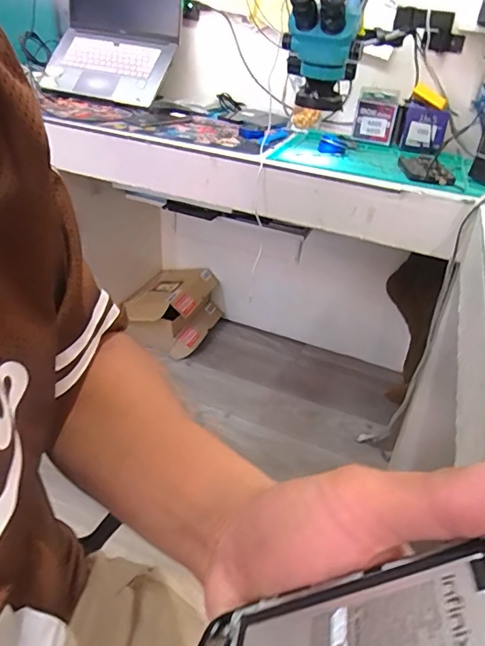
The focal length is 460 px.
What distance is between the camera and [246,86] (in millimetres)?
1207

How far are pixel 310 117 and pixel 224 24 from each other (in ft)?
1.09

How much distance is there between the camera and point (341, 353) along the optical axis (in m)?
1.65

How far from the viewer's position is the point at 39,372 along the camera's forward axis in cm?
27.1

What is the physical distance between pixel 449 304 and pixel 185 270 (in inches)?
38.34

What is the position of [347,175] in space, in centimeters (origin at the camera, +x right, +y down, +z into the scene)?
(20.5, -28.9, 87.1)

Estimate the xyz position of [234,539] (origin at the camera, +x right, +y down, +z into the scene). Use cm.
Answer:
(-0.3, 8.9, 20.2)

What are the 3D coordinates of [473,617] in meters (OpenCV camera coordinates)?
(0.064, 0.080, 0.132)

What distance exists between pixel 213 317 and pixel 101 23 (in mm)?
986

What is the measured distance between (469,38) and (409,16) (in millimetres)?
164

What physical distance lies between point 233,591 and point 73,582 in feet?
0.82

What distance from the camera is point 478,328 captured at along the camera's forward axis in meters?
0.86

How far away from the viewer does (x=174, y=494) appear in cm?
25.3

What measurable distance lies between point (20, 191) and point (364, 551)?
0.711 ft

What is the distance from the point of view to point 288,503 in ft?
0.60

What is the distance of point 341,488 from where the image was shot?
0.17m

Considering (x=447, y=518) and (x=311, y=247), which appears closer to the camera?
(x=447, y=518)

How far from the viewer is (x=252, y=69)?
3.831 feet

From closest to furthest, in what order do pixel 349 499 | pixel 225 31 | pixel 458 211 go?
pixel 349 499 < pixel 458 211 < pixel 225 31

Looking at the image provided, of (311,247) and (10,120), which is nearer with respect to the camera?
(10,120)

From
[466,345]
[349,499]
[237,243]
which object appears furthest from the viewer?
[237,243]

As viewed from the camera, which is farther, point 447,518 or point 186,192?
point 186,192

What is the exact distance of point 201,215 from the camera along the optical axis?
1.30 metres
